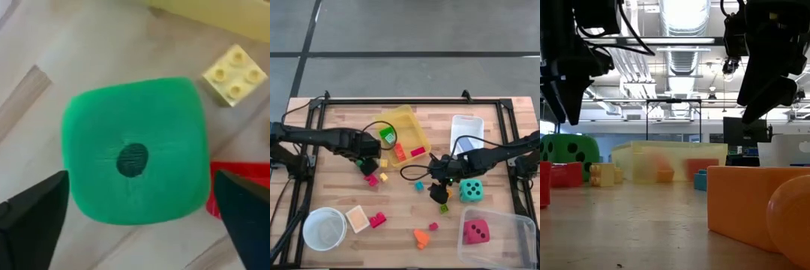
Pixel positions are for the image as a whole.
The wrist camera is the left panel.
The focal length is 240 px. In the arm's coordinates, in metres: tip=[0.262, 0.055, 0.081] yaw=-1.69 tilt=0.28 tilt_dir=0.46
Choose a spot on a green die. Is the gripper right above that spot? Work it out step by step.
Green die: at (134, 153)
Going straight down, the gripper lands at: (146, 169)
Error right in the picture: about -0.006 m
Error up in the picture: about 0.008 m
Picture right, in the arm's axes = (cos(yaw), sin(yaw)) = (cos(-1.69), sin(-1.69)) = (-0.119, -0.993)
Picture up, in the arm's axes = (-sin(yaw), cos(yaw)) = (0.993, -0.119)
Move = error right * picture right + error up * picture up = -0.006 * (-0.119, -0.993) + 0.008 * (0.993, -0.119) = (0.009, 0.005) m
New position = tip + move = (0.262, 0.055) + (0.009, 0.005) = (0.271, 0.060) m
Length of the move = sqrt(0.009^2 + 0.005^2) = 0.010 m
Lined up (within 0.02 m)? 0.010 < 0.02, so yes
